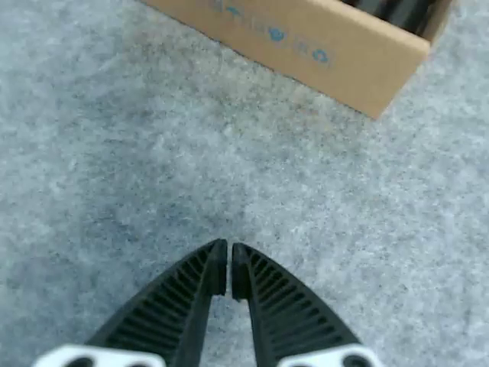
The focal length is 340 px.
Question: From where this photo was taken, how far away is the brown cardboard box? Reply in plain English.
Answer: About 5.6 inches.

